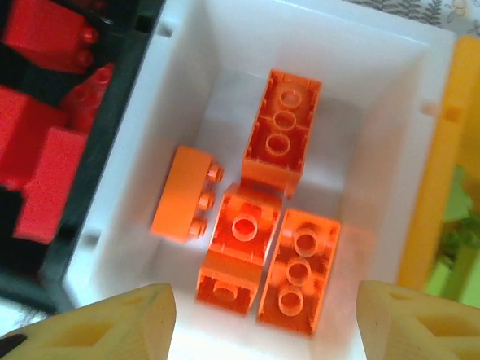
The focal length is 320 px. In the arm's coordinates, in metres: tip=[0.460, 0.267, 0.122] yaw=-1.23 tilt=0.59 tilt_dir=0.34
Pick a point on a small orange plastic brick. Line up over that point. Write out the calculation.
Small orange plastic brick: pixel (294, 293)
Spot straight below the gripper: (265, 264)
Gap right in the image ≈ 0.016 m
Gap up in the image ≈ -0.016 m
Image right, in the arm's axes = (cos(yaw), sin(yaw)) = (cos(-1.23), sin(-1.23)) = (0.334, -0.942)
Image up, in the arm's axes = (-sin(yaw), cos(yaw)) = (0.942, 0.334)
Move = gap right × image right + gap up × image up = 0.016 × (0.334, -0.942) + (-0.016) × (0.942, 0.334) = (-0.010, -0.020) m
Target = tip + move = (0.460, 0.267) + (-0.010, -0.020) = (0.450, 0.247) m
Length of the move = √((-0.010)² + (-0.020)²) = 0.022 m
Already lined up (within 0.02 m)? 0.022 ≥ 0.02, so no
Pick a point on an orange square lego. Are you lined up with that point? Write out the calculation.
Orange square lego: pixel (273, 160)
Spot straight below the gripper: (265, 264)
Gap right in the image ≈ 0.005 m
Gap up in the image ≈ 0.054 m
Image right, in the arm's axes = (cos(yaw), sin(yaw)) = (cos(-1.23), sin(-1.23)) = (0.334, -0.942)
Image up, in the arm's axes = (-sin(yaw), cos(yaw)) = (0.942, 0.334)
Move = gap right × image right + gap up × image up = 0.005 × (0.334, -0.942) + 0.054 × (0.942, 0.334) = (0.053, 0.013) m
Target = tip + move = (0.460, 0.267) + (0.053, 0.013) = (0.513, 0.280) m
Length of the move = √(0.053² + 0.013²) = 0.055 m
Lined up (within 0.02 m)? 0.055 ≥ 0.02, so no
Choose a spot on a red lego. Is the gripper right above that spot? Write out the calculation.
Red lego: pixel (51, 35)
Spot straight below the gripper: (265, 264)
Gap right in the image ≈ -0.123 m
Gap up in the image ≈ 0.133 m
Image right, in the arm's axes = (cos(yaw), sin(yaw)) = (cos(-1.23), sin(-1.23)) = (0.334, -0.942)
Image up, in the arm's axes = (-sin(yaw), cos(yaw)) = (0.942, 0.334)
Move = gap right × image right + gap up × image up = -0.123 × (0.334, -0.942) + 0.133 × (0.942, 0.334) = (0.084, 0.160) m
Target = tip + move = (0.460, 0.267) + (0.084, 0.160) = (0.544, 0.427) m
Length of the move = √(0.084² + 0.160²) = 0.181 m
Lined up (within 0.02 m)? 0.181 ≥ 0.02, so no
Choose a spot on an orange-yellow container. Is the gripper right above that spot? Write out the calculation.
Orange-yellow container: pixel (477, 129)
Spot straight below the gripper: (265, 264)
Gap right in the image ≈ 0.123 m
Gap up in the image ≈ 0.073 m
Image right, in the arm's axes = (cos(yaw), sin(yaw)) = (cos(-1.23), sin(-1.23)) = (0.334, -0.942)
Image up, in the arm's axes = (-sin(yaw), cos(yaw)) = (0.942, 0.334)
Move = gap right × image right + gap up × image up = 0.123 × (0.334, -0.942) + 0.073 × (0.942, 0.334) = (0.110, -0.091) m
Target = tip + move = (0.460, 0.267) + (0.110, -0.091) = (0.570, 0.176) m
Length of the move = √(0.110² + (-0.091)²) = 0.143 m
Lined up (within 0.02 m)? 0.143 ≥ 0.02, so no
